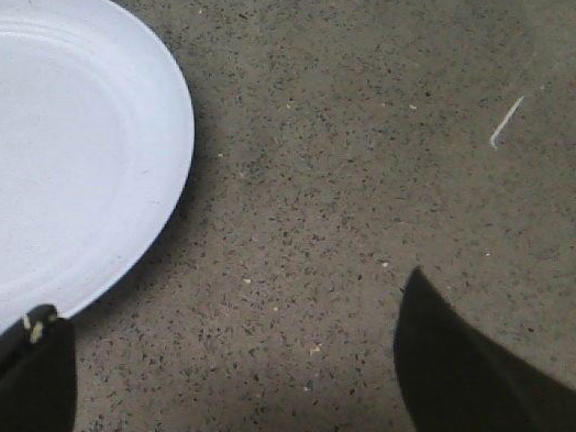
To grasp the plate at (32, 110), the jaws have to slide left.
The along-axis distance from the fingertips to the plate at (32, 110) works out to 0.20 m.
